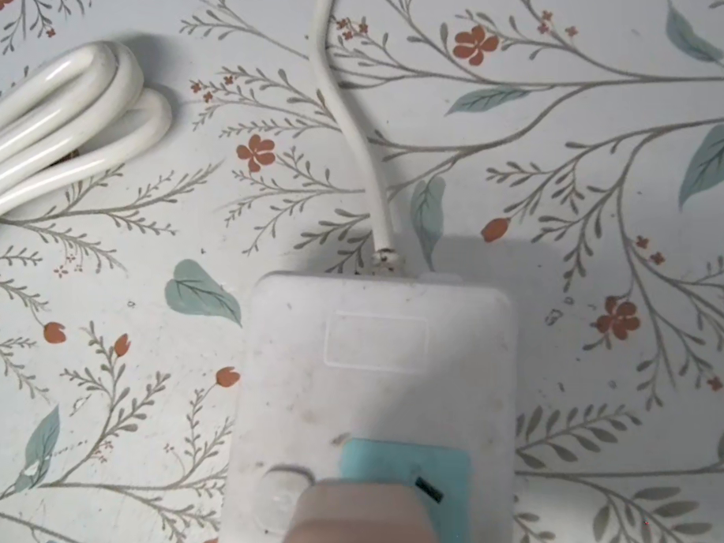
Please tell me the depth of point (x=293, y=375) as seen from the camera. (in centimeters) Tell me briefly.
Looking through the camera, point (x=293, y=375) is about 14.9 cm away.

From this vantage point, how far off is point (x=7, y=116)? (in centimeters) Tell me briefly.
Relative to the camera, point (x=7, y=116) sits at a depth of 19.6 cm.

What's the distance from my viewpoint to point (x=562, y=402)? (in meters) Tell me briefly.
From where the picture was taken, point (x=562, y=402) is about 0.166 m away.

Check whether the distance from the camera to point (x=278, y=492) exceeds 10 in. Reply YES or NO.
NO

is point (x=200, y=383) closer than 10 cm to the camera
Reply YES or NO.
NO

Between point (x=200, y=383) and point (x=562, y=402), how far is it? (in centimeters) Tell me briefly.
Point (x=562, y=402) and point (x=200, y=383) are 12.1 cm apart.

